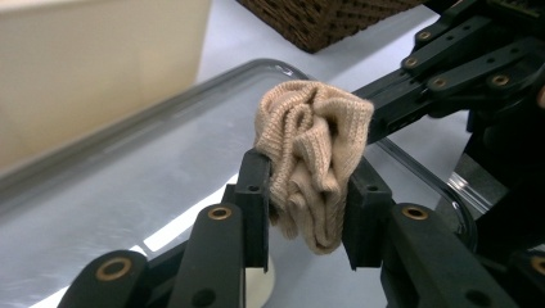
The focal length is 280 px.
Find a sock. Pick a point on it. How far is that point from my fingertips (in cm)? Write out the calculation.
Where the fingertips would meet: pixel (296, 172), depth ≈ 11.4 cm
Sock: pixel (311, 159), depth ≈ 8.4 cm
Forward = object depth - fingertip depth = 8.4 - 11.4 = -3.0 cm
Right of the fingertips ≈ 0.2 cm
Down from the fingertips ≈ -0.6 cm
Distance = √(forward² + right² + down²) = √((-3.0)² + 0.2² + (-0.6)²) = 3.1 cm
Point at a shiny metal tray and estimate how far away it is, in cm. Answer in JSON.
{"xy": [97, 212], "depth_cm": 13.0}
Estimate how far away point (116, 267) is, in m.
0.056
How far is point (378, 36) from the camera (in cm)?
32.8
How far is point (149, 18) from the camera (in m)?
0.126
